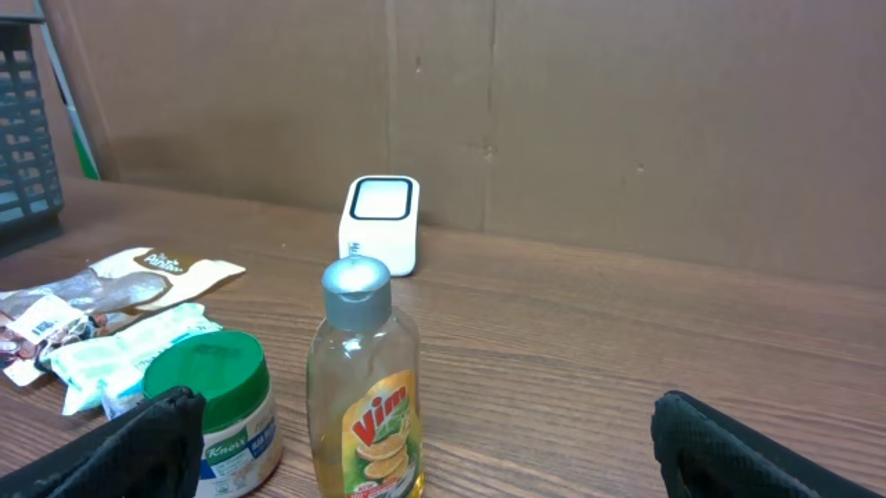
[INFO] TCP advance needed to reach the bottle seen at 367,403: 8.9 cm
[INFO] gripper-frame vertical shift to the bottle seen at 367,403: down by 8.3 cm
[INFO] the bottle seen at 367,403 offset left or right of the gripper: left by 3.4 cm
